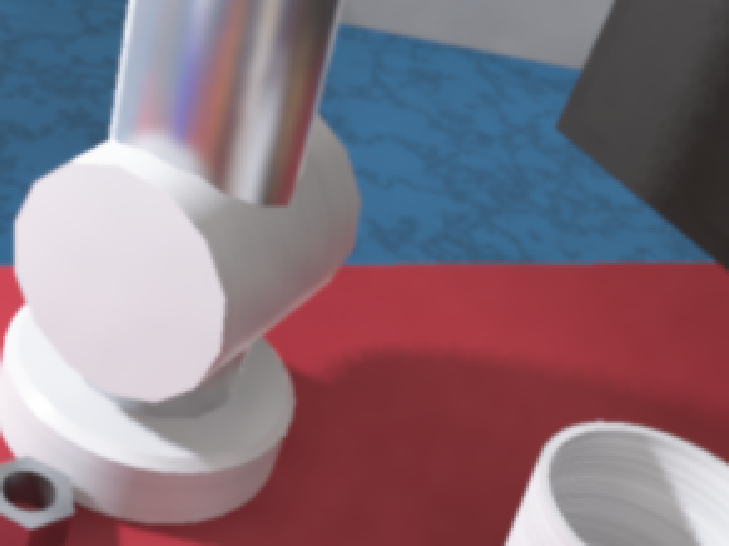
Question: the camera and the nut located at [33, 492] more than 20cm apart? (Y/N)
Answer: Y

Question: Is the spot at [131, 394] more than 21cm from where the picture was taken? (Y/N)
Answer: Y

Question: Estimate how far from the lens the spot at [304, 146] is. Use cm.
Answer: ~46.6cm

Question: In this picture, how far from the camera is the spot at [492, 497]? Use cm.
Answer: ~58.1cm

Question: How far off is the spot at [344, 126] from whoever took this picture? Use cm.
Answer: ~255.3cm

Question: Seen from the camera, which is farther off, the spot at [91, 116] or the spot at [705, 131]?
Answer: the spot at [91, 116]

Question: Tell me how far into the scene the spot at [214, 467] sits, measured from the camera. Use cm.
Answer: ~49.1cm

